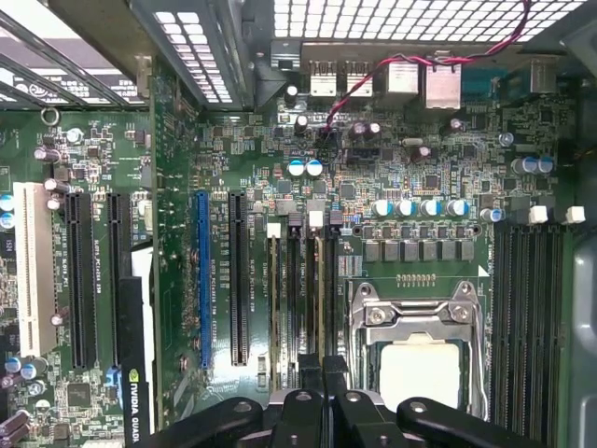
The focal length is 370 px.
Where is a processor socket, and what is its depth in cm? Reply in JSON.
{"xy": [421, 355], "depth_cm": 19.7}
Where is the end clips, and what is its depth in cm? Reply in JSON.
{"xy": [315, 219], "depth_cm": 18.0}
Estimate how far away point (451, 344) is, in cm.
19.7
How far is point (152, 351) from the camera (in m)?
0.128
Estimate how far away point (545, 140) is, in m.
0.203
